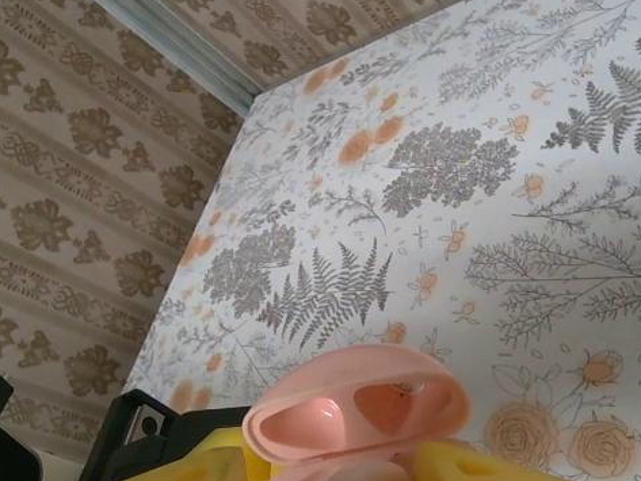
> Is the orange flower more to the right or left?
right
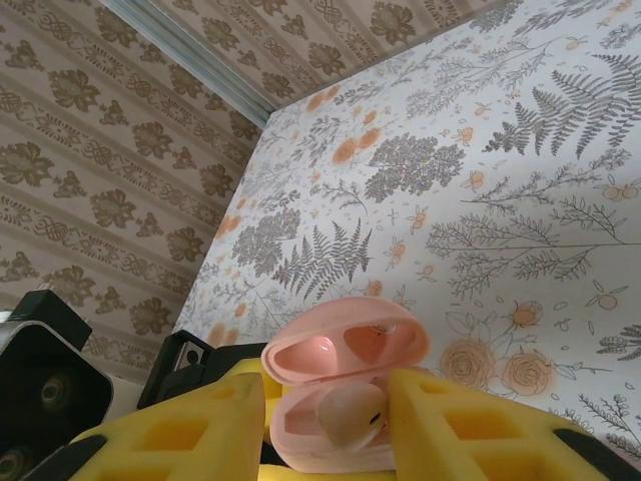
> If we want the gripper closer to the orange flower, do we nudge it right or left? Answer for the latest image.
right
